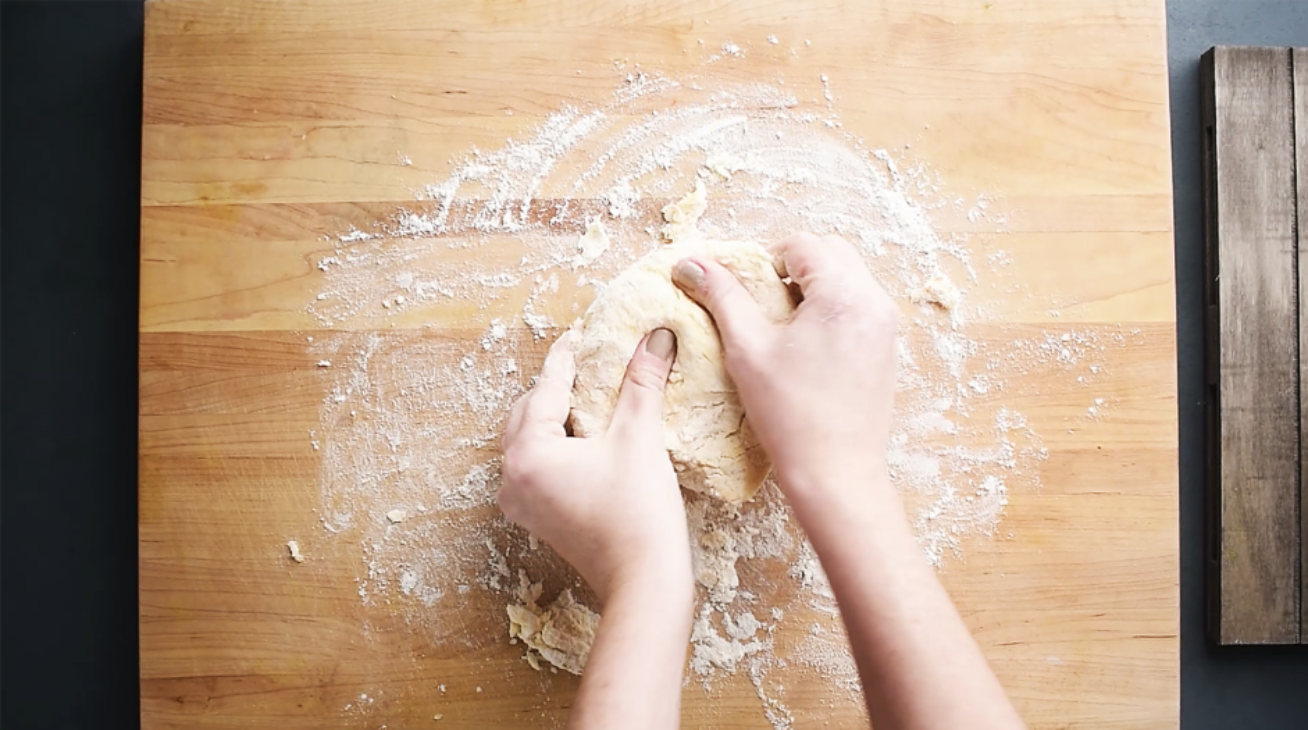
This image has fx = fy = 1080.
Input: How long is the weathered gray plank at (1254, 344) please, in meters? Reply in plain English.
Output: I'd guess 0.357 m.
Input: Can you tell whether the dough at (694, 373) is broader than 0.093 m? Return a boolean.
Output: true
Input: Does the weathered gray plank at (1254, 344) measure less than 0.037 m from side to side? Return a boolean.
Output: false
Input: What's the length of the vector from the weathered gray plank at (1254, 344) to the dough at (694, 373), in meters? Reply in plain English.
Output: Roughly 0.349 m.
Input: What distance is the weathered gray plank at (1254, 344) from the camera at, in meters? Reply in plain English.
Output: 0.650 m or so.
Input: Report the depth value at the dough at (694, 373). Measure in meters. Reply in plain English.
Output: 0.575 m, roughly.
